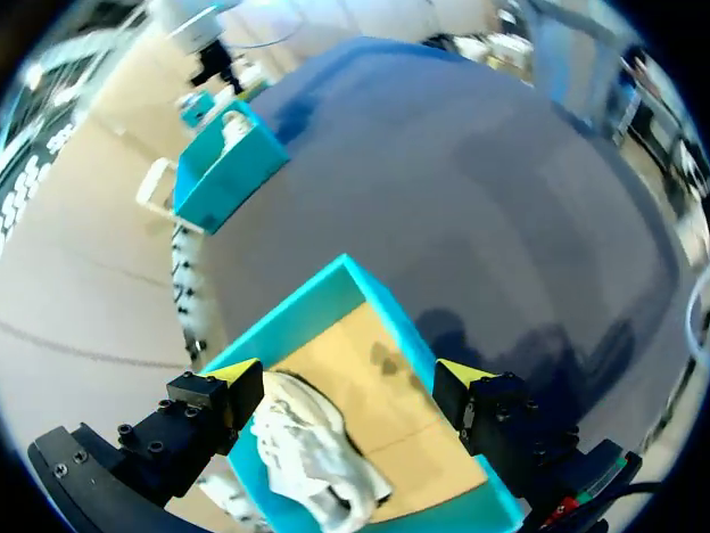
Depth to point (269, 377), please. 12.7in.
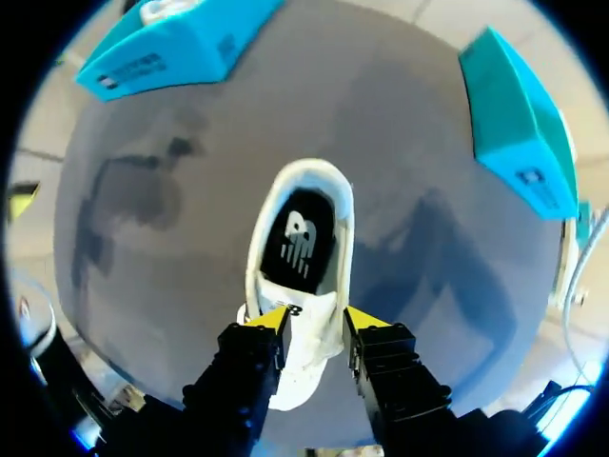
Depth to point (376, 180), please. 9.0in.
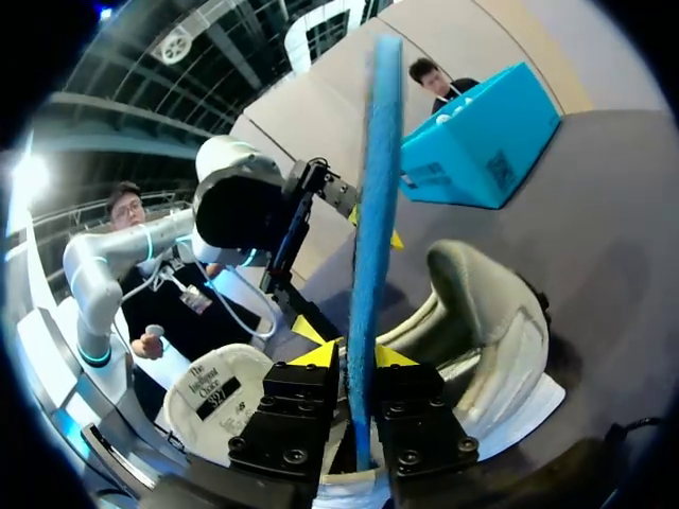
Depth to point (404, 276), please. 13.5in.
